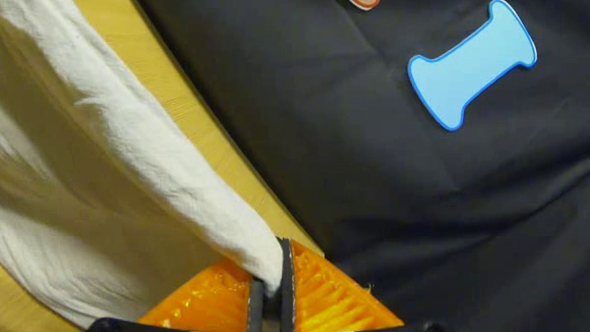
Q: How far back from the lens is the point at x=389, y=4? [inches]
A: 19.9 inches.
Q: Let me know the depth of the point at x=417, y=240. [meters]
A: 0.691 meters.
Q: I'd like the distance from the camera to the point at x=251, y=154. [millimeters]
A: 632 millimeters.
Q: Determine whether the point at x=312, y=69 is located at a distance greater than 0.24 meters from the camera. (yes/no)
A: Yes.
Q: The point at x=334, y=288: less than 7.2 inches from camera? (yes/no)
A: Yes.
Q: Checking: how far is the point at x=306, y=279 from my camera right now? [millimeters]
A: 113 millimeters.
